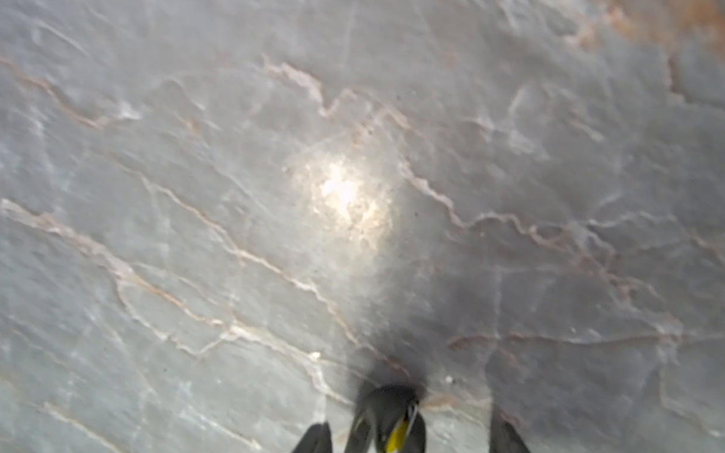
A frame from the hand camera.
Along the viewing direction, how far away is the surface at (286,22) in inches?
The depth is 3.0 inches.
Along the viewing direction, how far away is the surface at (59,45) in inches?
The depth is 3.7 inches.
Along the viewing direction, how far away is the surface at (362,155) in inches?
The depth is 3.2 inches.
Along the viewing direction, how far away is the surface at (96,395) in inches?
The depth is 5.5 inches.
